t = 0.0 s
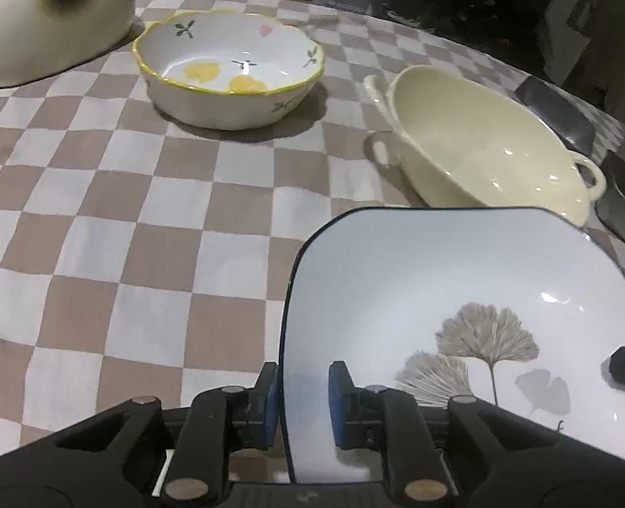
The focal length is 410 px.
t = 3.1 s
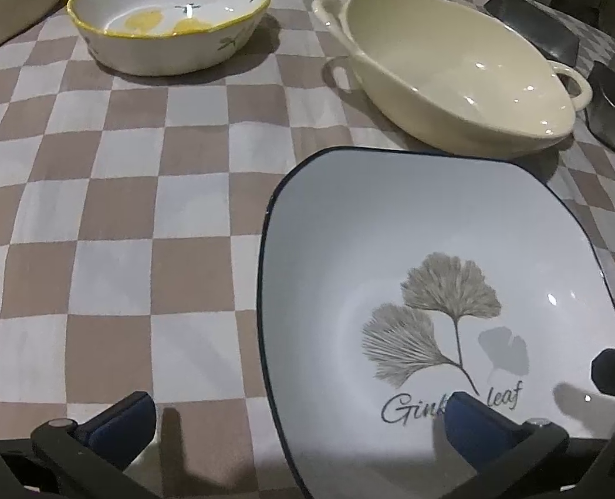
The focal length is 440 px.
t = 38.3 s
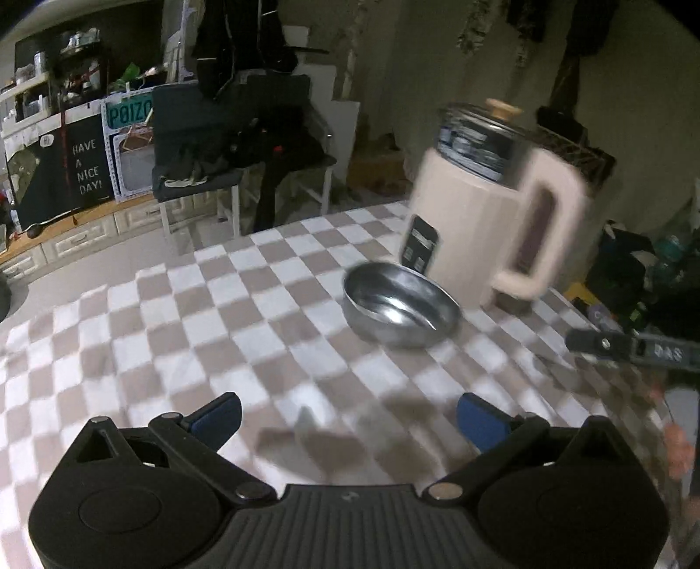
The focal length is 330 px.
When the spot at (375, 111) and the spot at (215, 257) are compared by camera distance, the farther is the spot at (375, 111).
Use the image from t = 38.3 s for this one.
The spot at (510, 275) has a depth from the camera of 12.5 inches.
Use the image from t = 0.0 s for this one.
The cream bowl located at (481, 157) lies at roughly 13.2 inches from the camera.
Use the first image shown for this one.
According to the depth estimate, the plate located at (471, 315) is 7.6 inches from the camera.
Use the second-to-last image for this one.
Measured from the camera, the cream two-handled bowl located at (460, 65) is 13.1 inches away.
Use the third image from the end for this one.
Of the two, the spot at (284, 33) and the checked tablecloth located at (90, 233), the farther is the spot at (284, 33).
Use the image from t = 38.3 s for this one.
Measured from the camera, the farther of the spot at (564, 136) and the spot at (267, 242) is the spot at (564, 136).
